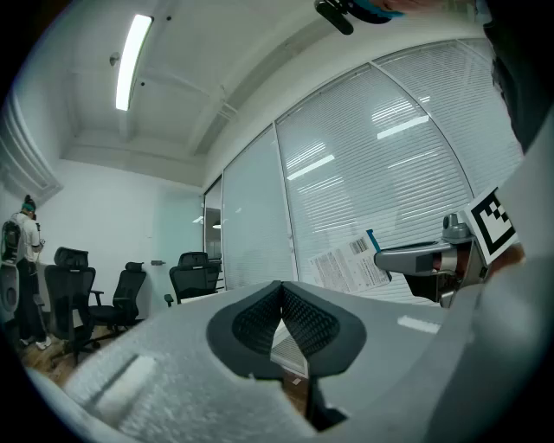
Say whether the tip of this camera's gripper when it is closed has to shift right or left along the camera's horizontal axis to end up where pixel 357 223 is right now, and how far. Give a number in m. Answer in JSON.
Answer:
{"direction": "right", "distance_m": 0.430}

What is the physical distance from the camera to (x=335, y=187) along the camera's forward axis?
759 millimetres

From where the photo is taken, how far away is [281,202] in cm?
102.9

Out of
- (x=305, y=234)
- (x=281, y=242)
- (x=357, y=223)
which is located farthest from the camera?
(x=281, y=242)

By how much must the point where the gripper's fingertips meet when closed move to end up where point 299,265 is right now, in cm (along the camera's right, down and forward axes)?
(13.8, 26.2, 75.2)

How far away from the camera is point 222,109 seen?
168.8cm

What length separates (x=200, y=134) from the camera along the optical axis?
2057 millimetres

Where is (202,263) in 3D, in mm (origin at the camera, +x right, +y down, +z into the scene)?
(-765, 453, 1196)

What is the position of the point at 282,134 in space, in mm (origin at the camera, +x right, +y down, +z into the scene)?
(46, -806, 1114)

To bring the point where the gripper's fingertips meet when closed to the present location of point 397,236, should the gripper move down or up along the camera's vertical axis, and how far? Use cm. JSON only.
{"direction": "down", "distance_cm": 3.3}

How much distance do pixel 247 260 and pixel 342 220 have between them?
95.1cm

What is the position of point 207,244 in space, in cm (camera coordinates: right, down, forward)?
(-131.0, 46.8, 224.0)

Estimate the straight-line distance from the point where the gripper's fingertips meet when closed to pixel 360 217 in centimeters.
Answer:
70.2

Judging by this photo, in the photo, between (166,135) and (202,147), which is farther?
(202,147)

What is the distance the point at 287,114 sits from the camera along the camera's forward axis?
1.098 metres

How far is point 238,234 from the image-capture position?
4.524 feet

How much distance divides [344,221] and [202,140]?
3.071 m

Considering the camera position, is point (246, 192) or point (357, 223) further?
point (246, 192)

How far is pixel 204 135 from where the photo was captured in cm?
221.6

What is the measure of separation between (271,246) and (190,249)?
1787 mm

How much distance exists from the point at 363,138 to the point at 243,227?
1269 mm

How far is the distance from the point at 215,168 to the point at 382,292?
8.500 ft

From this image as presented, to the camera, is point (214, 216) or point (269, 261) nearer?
point (269, 261)

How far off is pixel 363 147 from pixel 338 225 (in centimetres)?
50.7

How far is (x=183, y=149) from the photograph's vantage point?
2.281 meters

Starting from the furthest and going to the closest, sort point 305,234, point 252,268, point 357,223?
point 252,268 > point 305,234 > point 357,223

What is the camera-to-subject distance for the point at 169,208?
6.133ft
